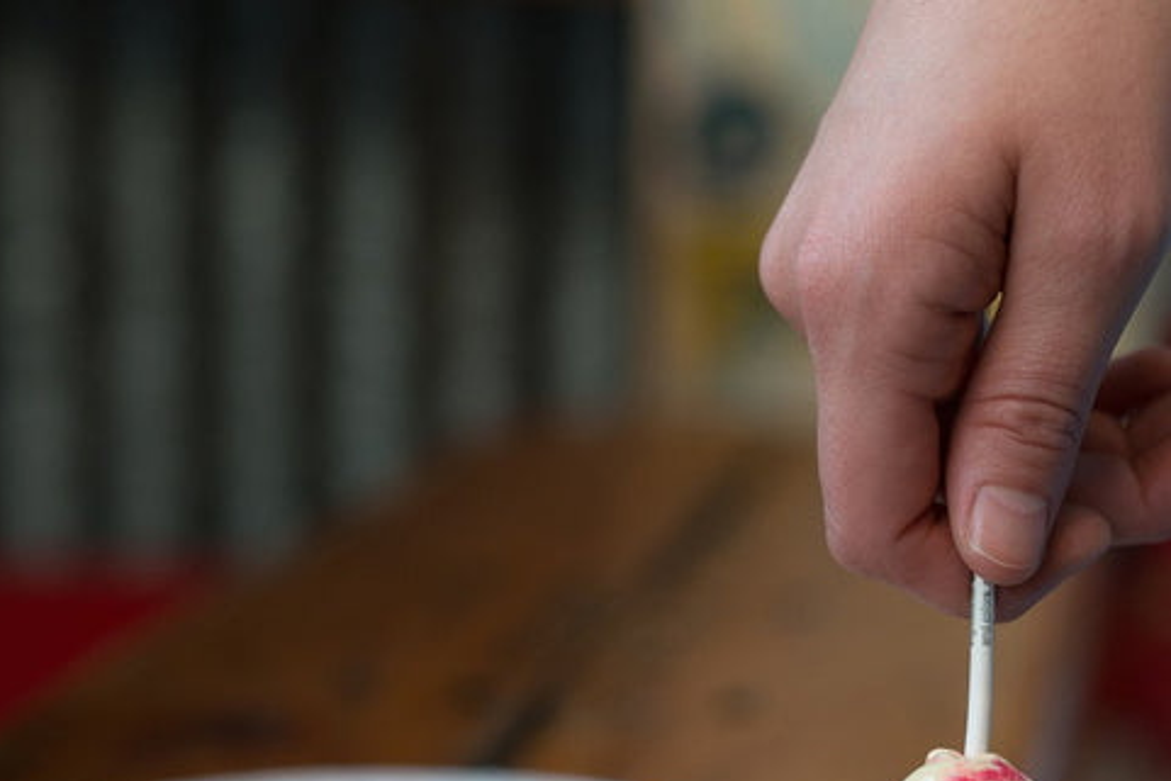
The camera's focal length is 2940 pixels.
Looking at this photo, what's the depth of the lollipop stick at 982,667, in inches? around 17.4 in
how far away is the surface at 965,446 from the surface at 1013,47
[inches] around 2.4 in
Quick sanity check: the surface at 887,35 more than 9.4 in out from the camera? yes
Estimate the distance between the camera and the surface at 1013,47. [inches] around 16.0 in
